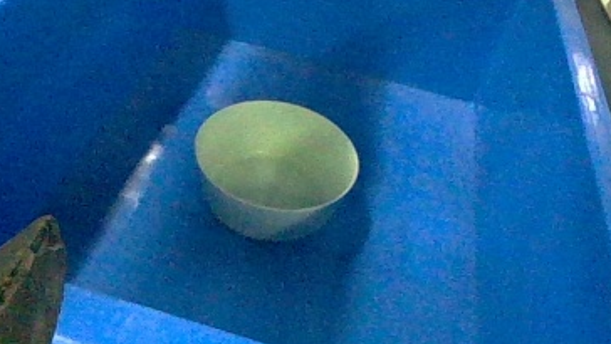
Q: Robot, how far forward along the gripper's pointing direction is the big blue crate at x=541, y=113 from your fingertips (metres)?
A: 0.316 metres
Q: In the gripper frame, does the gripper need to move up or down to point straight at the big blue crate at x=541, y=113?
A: down
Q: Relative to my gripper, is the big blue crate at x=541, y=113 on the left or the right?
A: right
